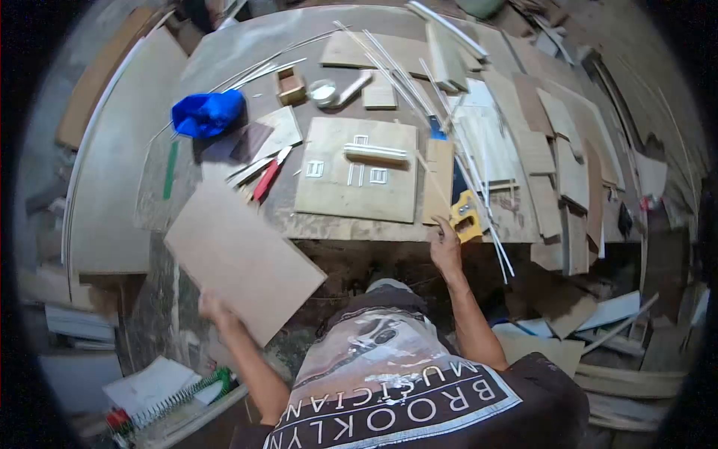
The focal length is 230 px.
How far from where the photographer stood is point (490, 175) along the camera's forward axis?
61.5 centimetres

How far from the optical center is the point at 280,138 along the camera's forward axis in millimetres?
645

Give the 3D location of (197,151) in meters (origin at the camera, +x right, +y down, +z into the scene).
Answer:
(-0.612, -0.287, 0.637)

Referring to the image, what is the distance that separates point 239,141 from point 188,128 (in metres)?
0.194

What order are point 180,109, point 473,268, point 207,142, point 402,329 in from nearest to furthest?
1. point 402,329
2. point 180,109
3. point 207,142
4. point 473,268

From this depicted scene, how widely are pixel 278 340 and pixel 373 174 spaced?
128.9 cm

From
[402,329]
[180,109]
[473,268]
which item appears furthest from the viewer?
[473,268]

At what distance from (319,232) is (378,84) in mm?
527

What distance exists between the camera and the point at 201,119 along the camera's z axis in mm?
508

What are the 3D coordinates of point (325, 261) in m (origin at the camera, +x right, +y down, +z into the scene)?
(-0.235, 0.179, 1.305)

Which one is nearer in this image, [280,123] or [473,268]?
[280,123]

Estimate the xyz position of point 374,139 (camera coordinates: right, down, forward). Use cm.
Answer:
(2.4, -26.8, 64.4)

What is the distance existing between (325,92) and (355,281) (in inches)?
41.85

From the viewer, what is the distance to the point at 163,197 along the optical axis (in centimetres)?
61.9

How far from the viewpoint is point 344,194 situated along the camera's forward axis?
629mm

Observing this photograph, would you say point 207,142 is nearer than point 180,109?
No

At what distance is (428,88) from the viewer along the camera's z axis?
2.190 feet

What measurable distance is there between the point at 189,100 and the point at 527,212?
118.5cm

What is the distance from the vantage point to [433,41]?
2.247 ft

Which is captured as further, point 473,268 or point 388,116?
point 473,268

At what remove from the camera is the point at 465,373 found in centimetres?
19.9

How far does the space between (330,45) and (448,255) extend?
34.06 inches

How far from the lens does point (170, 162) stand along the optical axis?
0.635 meters
